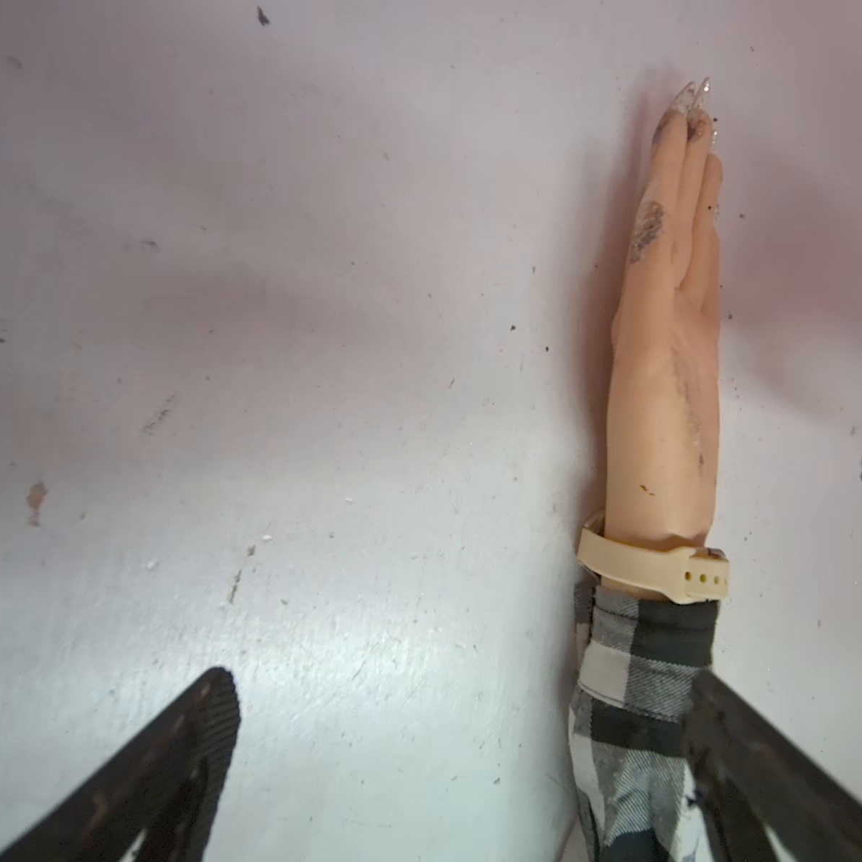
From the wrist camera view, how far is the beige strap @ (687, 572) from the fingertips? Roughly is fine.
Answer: ~129 millimetres
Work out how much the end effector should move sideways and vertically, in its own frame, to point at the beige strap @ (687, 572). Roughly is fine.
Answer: 92 millimetres right and 44 millimetres down
